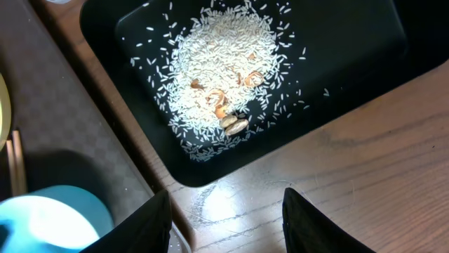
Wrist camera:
To line the tool tip up with the black tray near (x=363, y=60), do you move up or down in the image? -> up
With respect to the gripper, is the black tray located on the left or on the right? -> right
Robot self-check: advance 80 millimeters in gripper direction; still short of the black tray? (yes/no) -> yes
